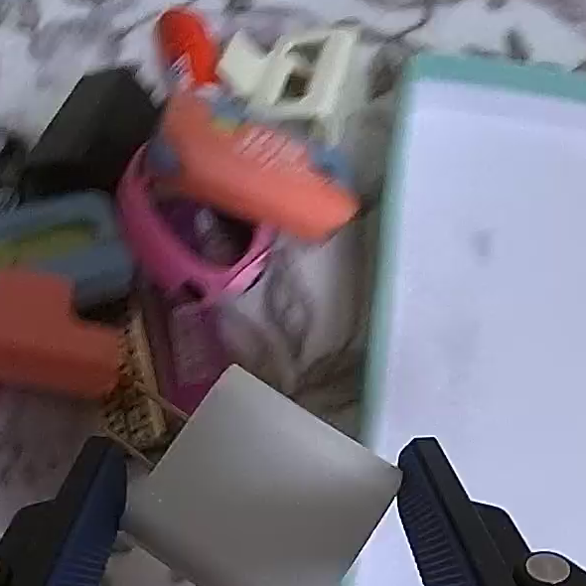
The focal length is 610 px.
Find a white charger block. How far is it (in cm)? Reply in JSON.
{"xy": [262, 506], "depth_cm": 10.9}
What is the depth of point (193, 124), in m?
0.184
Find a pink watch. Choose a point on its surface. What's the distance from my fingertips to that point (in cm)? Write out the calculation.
Where the fingertips would meet: at (259, 456), depth ~ 12.9 cm
Pink watch: at (174, 263), depth ~ 18.5 cm
Ahead = object depth - fingertip depth = 18.5 - 12.9 = 5.6 cm
Right of the fingertips ~ -2.5 cm
Down from the fingertips ~ -4.4 cm
Total distance = sqrt(ahead**2 + right**2 + down**2) = sqrt(5.6**2 + (-2.5)**2 + (-4.4)**2) = 7.5 cm
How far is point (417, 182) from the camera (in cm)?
22.0
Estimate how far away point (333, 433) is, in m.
0.114
